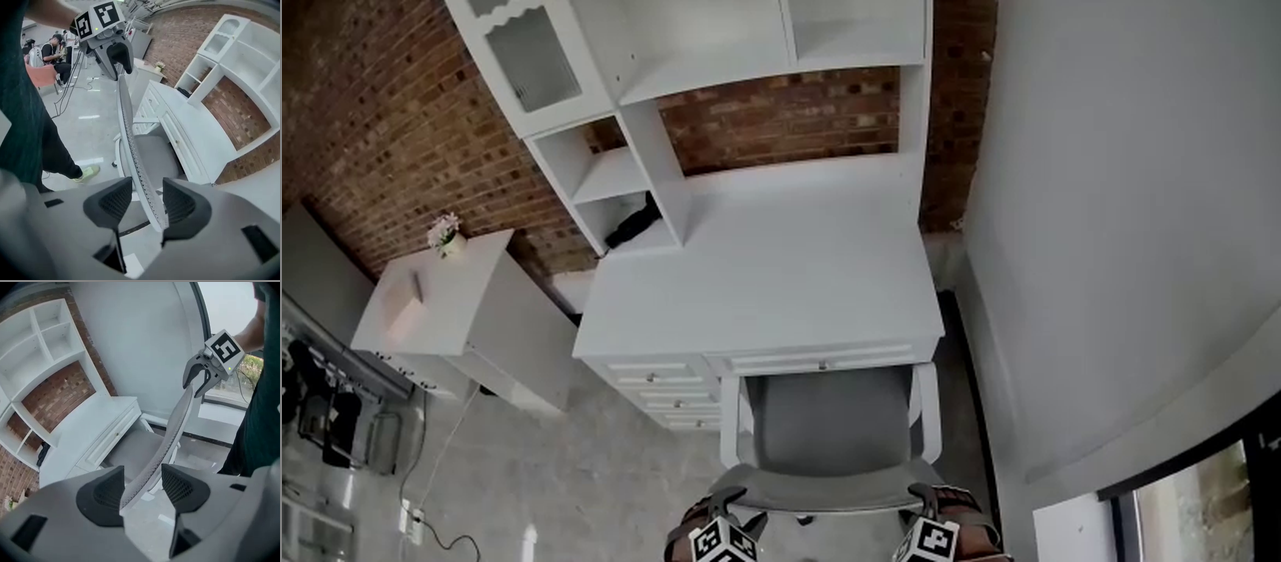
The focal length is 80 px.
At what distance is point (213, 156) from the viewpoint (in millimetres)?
415

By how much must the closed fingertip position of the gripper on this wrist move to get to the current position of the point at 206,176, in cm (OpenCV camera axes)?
(34.7, 15.5, 23.5)

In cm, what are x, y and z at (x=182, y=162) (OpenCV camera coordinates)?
(28.0, 15.1, 49.4)

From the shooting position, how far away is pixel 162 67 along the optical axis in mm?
1257

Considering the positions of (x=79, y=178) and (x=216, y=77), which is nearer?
(x=216, y=77)

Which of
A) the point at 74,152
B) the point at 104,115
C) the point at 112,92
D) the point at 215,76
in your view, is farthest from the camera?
the point at 112,92

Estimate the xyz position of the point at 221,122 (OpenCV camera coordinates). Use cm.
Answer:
(90.1, -19.4, 64.9)

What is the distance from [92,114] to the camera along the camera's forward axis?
3.948ft

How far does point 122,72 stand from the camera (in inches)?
80.01

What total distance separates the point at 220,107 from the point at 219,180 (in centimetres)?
88.7

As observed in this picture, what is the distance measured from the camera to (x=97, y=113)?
4.046 feet

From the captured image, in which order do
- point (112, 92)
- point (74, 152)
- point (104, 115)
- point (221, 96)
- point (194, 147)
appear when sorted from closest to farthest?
1. point (194, 147)
2. point (221, 96)
3. point (74, 152)
4. point (104, 115)
5. point (112, 92)

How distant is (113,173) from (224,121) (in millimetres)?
1385

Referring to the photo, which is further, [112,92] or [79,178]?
[112,92]

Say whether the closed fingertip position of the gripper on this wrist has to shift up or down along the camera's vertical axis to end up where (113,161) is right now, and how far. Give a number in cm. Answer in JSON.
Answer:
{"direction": "down", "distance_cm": 21.5}

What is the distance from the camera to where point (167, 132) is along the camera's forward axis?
607 millimetres

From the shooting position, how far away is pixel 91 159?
897 mm

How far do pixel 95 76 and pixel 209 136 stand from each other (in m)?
2.836

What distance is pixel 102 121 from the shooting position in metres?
1.198

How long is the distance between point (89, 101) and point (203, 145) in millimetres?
1762

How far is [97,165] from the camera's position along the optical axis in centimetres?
88.9

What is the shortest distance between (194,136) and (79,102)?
1.762 meters

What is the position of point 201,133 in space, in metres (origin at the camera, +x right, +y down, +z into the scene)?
(0.452, -0.048, 0.505)

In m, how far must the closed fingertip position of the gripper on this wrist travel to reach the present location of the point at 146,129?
0.835

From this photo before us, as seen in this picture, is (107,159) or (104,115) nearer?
(107,159)

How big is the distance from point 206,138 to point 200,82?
56.3cm

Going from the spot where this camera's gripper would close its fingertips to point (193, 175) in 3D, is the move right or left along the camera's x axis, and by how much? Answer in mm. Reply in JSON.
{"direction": "right", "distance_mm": 315}
